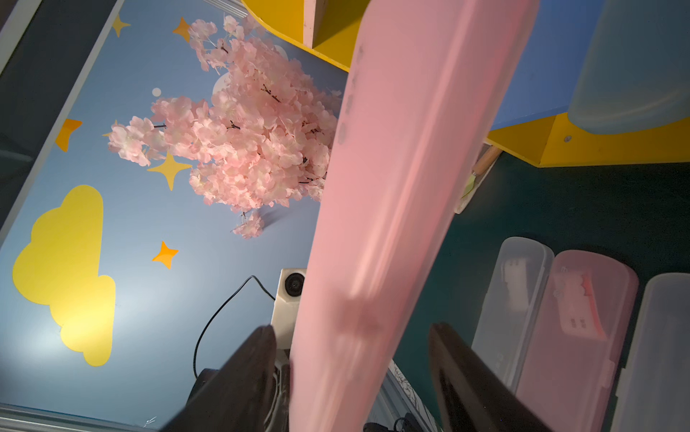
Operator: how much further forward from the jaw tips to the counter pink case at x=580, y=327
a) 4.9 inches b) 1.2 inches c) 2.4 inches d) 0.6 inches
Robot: a
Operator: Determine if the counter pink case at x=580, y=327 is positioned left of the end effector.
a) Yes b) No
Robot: b
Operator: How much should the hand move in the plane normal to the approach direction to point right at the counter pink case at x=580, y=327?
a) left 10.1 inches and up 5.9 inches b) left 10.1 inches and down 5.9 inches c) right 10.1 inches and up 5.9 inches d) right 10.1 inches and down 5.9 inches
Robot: d
